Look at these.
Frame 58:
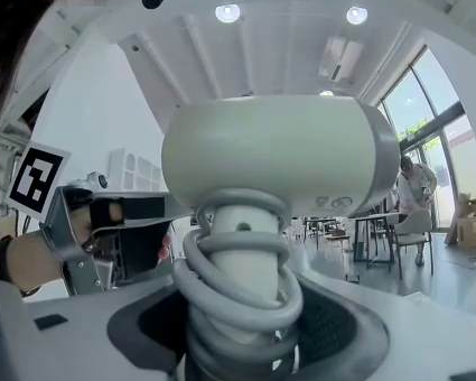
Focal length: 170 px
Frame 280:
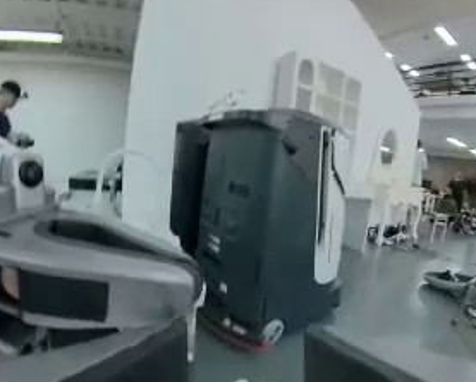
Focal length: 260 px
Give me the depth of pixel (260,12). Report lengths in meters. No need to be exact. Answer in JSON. {"value_m": 2.0}
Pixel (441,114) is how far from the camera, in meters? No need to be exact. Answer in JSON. {"value_m": 4.1}
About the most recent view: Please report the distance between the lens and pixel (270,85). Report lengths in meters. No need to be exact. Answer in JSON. {"value_m": 2.2}
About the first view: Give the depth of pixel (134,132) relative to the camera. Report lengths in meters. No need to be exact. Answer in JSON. {"value_m": 2.3}
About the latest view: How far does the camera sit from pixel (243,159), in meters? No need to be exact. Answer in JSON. {"value_m": 1.1}
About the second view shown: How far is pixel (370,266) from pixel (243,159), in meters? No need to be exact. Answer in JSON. {"value_m": 1.7}
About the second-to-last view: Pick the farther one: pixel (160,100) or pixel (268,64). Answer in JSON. {"value": "pixel (160,100)"}
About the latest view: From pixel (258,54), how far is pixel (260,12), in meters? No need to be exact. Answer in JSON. {"value_m": 0.4}
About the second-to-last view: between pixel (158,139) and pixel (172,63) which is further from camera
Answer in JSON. {"value": "pixel (172,63)"}
